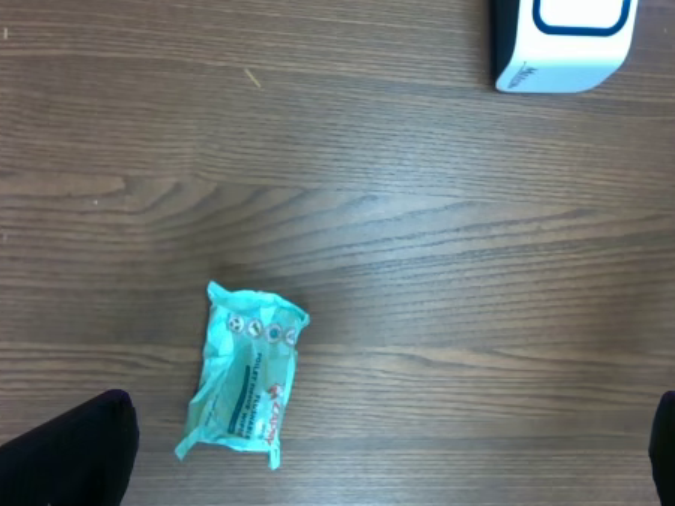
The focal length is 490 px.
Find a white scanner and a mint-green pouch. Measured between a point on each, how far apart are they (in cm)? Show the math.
White scanner: at (562, 15), depth ≈ 33.7 cm
Mint-green pouch: at (256, 321), depth ≈ 35.1 cm
Offset in the image plane ≈ 30.5 cm
Depth offset = 35.1 − 33.7 = 1.4 cm
Straight-line distance = √(offset in the image plane² + depth offset²) = √(30.5² + 1.4²) = 30.5 cm
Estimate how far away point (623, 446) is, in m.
0.417
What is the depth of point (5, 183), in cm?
34.5
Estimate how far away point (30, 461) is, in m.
0.067
